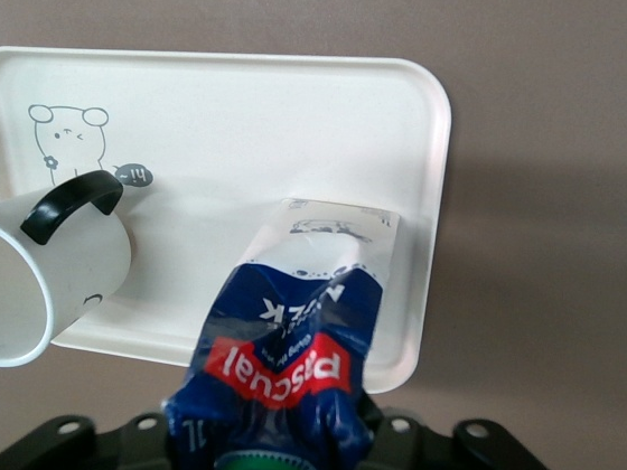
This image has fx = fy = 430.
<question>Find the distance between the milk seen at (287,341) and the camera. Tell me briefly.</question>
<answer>That's 133mm.</answer>
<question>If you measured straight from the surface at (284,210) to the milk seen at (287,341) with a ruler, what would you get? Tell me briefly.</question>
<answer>Straight line: 118mm.</answer>
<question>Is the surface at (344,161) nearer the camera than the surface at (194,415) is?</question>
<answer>no</answer>
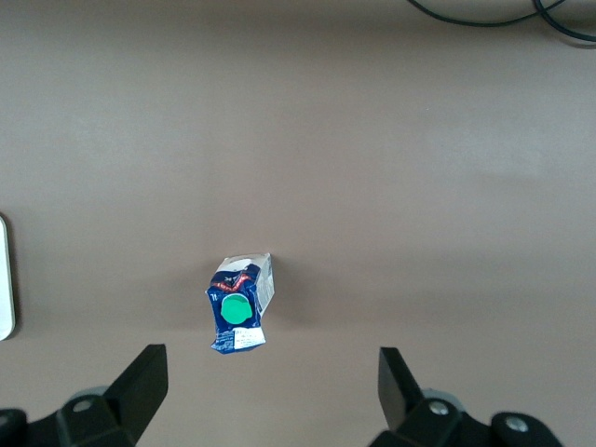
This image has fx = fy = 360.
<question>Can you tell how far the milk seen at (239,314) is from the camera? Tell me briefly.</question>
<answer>It's roughly 398mm from the lens.</answer>
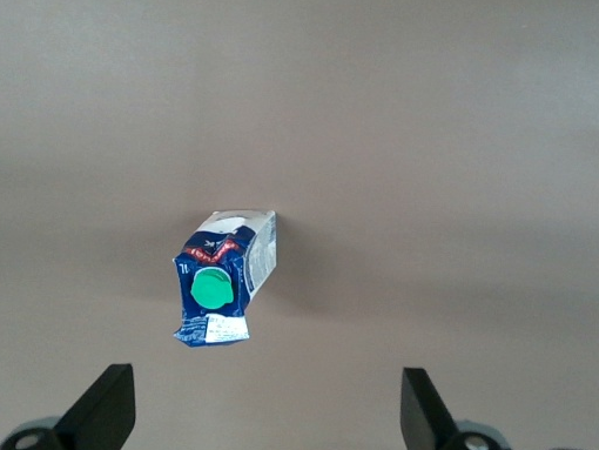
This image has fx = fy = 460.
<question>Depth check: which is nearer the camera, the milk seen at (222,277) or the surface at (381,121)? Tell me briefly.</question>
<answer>The milk seen at (222,277), it seems.</answer>
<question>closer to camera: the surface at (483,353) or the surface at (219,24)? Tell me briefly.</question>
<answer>The surface at (219,24) is the nearer one.</answer>
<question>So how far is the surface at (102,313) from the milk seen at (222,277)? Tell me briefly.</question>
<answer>Around 310mm, point to point.</answer>
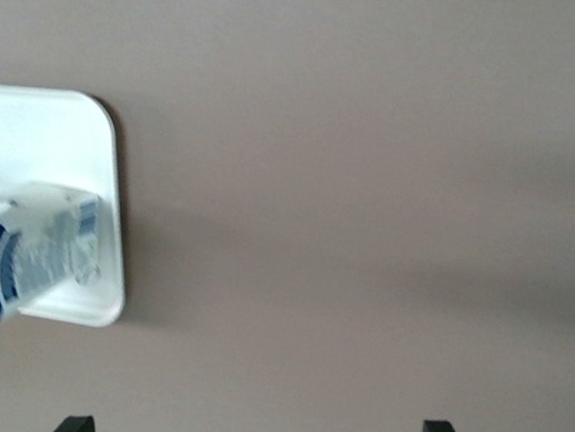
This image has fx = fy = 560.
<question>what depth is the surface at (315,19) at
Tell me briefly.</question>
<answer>About 406mm from the camera.</answer>
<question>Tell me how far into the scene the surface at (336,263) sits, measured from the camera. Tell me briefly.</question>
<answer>The camera is 459mm from the surface at (336,263).</answer>
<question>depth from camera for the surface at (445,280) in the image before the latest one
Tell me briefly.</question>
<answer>549mm, roughly.</answer>
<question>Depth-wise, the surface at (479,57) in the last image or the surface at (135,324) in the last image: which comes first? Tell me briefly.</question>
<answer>Looks like the surface at (479,57) in the last image.</answer>
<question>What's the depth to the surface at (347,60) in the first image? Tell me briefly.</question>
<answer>The surface at (347,60) in the first image sits about 240mm away.</answer>
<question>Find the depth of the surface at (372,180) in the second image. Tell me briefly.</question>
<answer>The depth is 578mm.</answer>
